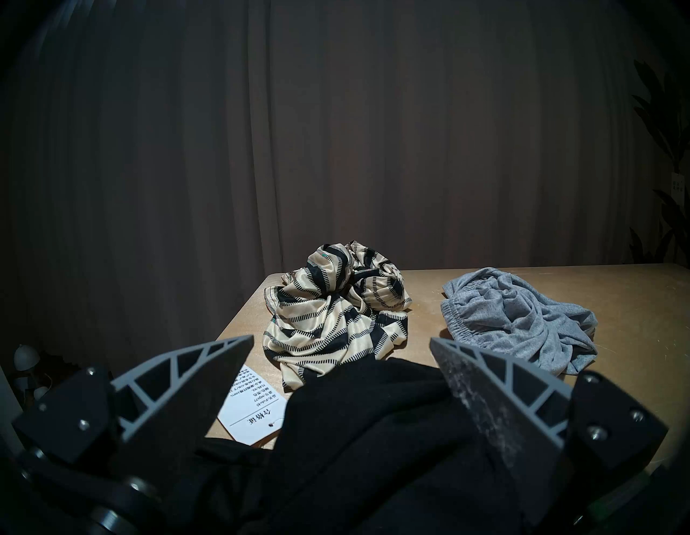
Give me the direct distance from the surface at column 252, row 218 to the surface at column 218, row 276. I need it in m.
Around 0.296 metres.

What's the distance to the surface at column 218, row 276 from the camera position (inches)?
About 42.8 inches from the camera.

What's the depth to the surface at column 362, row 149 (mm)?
It's roughly 937 millimetres from the lens.

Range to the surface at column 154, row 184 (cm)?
Around 96.9 centimetres.

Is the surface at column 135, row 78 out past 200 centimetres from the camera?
No

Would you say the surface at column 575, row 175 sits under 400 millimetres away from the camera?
No

